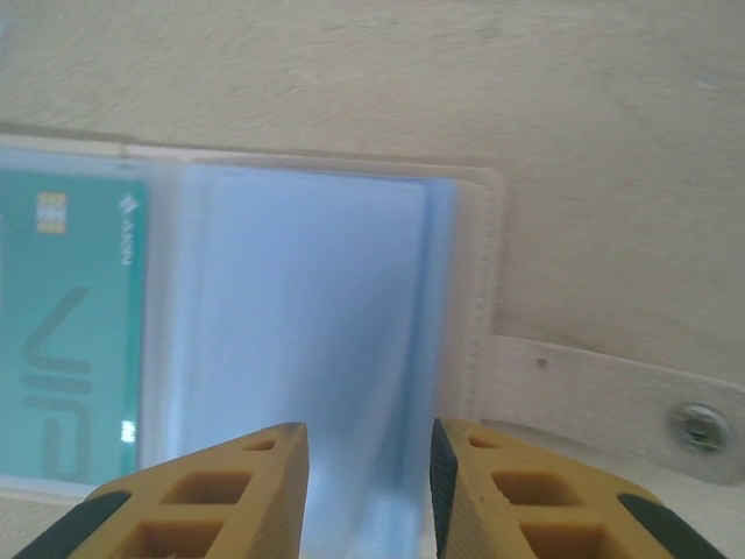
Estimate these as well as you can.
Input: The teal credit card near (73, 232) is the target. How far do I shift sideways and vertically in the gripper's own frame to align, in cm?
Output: 8.4 cm left, 2.7 cm up
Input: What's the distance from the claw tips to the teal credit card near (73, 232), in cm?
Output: 10.1 cm
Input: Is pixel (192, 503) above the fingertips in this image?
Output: no
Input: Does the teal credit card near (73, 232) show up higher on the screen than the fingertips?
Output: yes
